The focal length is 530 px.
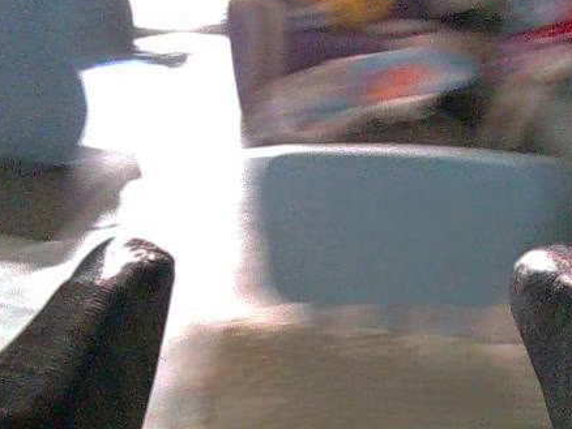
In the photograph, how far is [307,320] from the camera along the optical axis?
633mm

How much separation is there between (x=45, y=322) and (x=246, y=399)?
509 millimetres

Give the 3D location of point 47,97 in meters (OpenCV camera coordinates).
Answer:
(-0.375, -0.185, 0.865)

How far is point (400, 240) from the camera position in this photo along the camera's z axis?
584mm

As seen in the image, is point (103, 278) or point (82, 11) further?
point (82, 11)

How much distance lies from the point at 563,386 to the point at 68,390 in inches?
2.85

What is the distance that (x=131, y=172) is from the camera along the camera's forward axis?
932mm

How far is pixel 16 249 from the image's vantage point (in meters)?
0.767

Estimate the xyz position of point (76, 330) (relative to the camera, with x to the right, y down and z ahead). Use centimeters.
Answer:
(-2.6, 1.5, 6.8)

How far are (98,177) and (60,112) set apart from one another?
0.117 meters

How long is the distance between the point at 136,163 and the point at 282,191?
481mm

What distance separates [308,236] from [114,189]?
0.442 meters

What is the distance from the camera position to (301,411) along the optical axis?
1.766ft

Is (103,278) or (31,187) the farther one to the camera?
(31,187)

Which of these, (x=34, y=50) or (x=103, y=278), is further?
(x=34, y=50)

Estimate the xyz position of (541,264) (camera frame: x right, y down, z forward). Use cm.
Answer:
(4.5, 0.9, 9.2)

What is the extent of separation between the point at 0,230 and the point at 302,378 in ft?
1.673

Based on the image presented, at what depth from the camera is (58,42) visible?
843mm

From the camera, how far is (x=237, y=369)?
57.5 centimetres

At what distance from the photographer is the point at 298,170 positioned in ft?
1.798

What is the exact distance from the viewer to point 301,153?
0.545 meters
